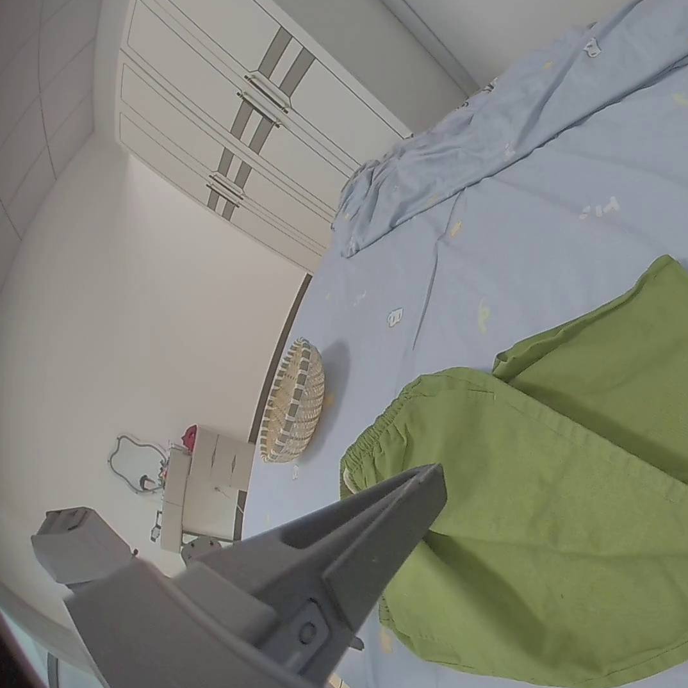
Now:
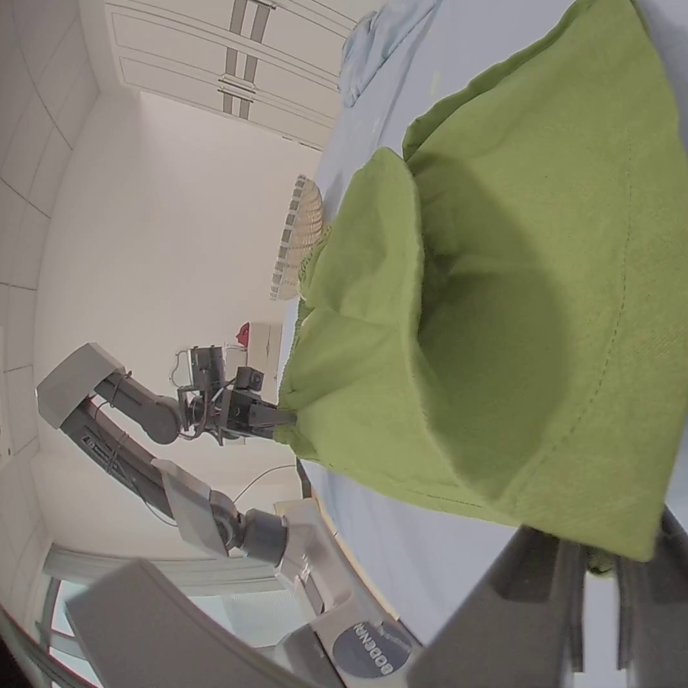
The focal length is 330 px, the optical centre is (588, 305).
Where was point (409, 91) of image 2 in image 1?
[442, 304]
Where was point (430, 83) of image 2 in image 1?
[474, 315]
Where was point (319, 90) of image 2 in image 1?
[306, 215]
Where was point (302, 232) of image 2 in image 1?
[311, 409]
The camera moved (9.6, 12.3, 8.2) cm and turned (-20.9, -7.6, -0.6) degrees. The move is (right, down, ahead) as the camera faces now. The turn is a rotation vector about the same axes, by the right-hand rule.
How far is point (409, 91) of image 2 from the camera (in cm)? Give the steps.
Same point in image 1: (442, 304)
Lens distortion: too large to triangulate
Depth by eye ≈ 37.4 cm
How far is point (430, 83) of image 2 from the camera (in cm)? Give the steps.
Same point in image 1: (474, 315)
Lens distortion: too large to triangulate
Depth by eye ≈ 32.5 cm
